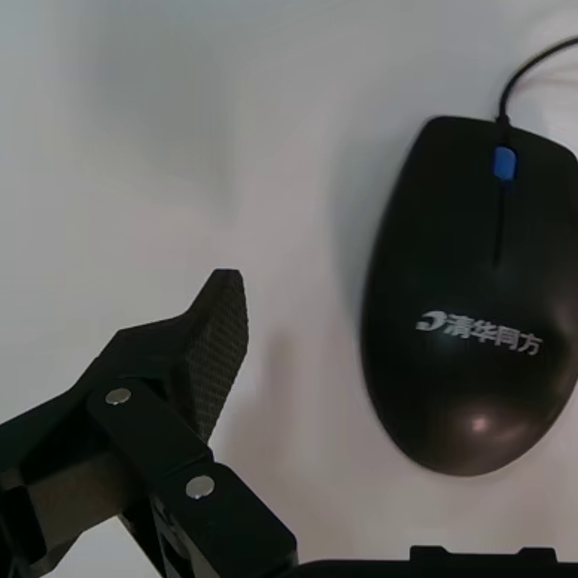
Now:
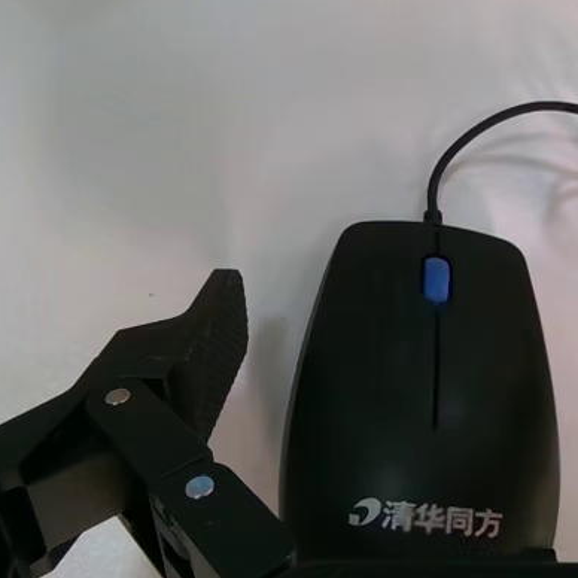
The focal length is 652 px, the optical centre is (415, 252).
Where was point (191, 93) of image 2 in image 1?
[299, 2]
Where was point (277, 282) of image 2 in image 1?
[370, 164]
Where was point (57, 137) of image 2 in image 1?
[187, 30]
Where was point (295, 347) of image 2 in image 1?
[384, 217]
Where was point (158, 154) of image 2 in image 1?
[271, 51]
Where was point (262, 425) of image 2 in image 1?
[355, 274]
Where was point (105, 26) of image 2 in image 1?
out of view
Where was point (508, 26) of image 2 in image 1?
out of view
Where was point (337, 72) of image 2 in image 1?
out of view
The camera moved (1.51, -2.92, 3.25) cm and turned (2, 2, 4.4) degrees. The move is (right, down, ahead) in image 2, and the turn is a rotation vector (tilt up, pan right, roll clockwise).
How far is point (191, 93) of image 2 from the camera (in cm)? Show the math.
Match in image 1: (299, 2)
Lens distortion: small
Without the rotation = (299, 2) rotated by (-2, -2, -4.4) degrees = (259, 36)
Disparity in x = 259 - 191 = 68 px
Pixels from centre = 259 - 415 = -156 px
Depth = (focal length * move right - pixels from centre * move ahead) / disparity = (652 * 1.51 - (-156) * 3.25) / 68 = (984.52 - (-507)) / 68 = 1491.52 / 68 = 21.9 cm
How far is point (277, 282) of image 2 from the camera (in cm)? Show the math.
Match in image 1: (370, 164)
Lens distortion: small
Without the rotation = (370, 164) rotated by (-2, -2, -4.4) degrees = (342, 191)
Disparity in y = 191 - 282 = -91 px
Pixels from centre = 191 - 252 = -61 px
Depth = (focal length * move down - pixels from centre * move ahead) / disparity = (652 * (-2.92) - (-61) * 3.25) / (-91) = (-1903.84 - (-198.25)) / (-91) = -1705.59 / (-91) = 18.7 cm
